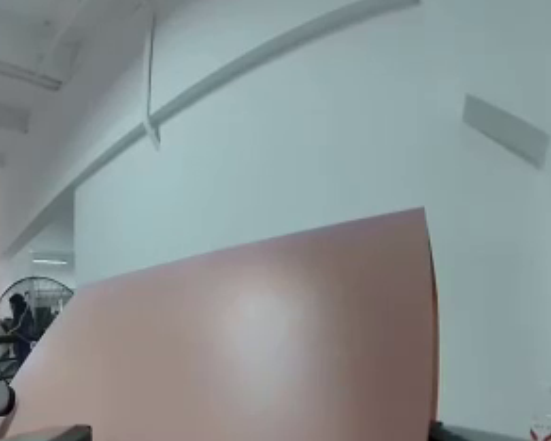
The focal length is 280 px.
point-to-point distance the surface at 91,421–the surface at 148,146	1.51 m
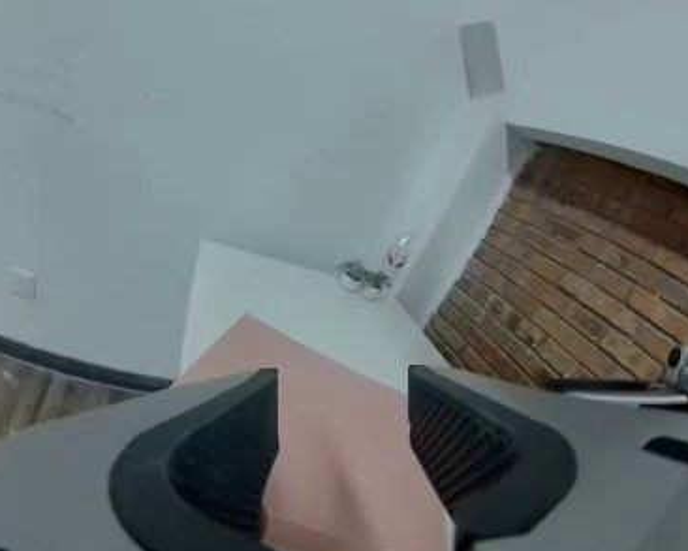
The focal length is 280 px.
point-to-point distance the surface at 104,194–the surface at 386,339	0.79 m
